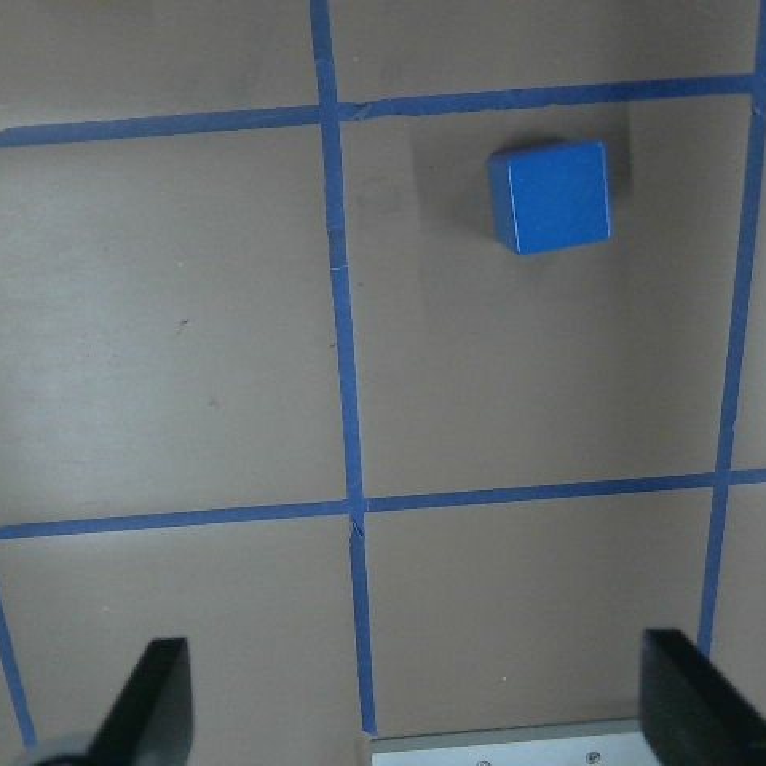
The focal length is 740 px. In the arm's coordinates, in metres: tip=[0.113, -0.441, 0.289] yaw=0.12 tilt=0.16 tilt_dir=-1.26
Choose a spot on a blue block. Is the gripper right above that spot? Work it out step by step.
Blue block: at (549, 190)
Spot straight below the gripper: (363, 357)
Offset right in the image ~ 0.093 m
Offset up in the image ~ 0.095 m
Image right, in the arm's axes = (cos(yaw), sin(yaw)) = (cos(0.12), sin(0.12)) = (0.993, 0.120)
Image up, in the arm's axes = (-sin(yaw), cos(yaw)) = (-0.120, 0.993)
Move = offset right * image right + offset up * image up = 0.093 * (0.993, 0.120) + 0.095 * (-0.120, 0.993) = (0.081, 0.105) m
New position = tip + move = (0.113, -0.441) + (0.081, 0.105) = (0.194, -0.336) m
Distance to move = sqrt(0.081**2 + 0.105**2) = 0.133 m
Lined up (within 0.02 m)? 0.133 >= 0.02, so no
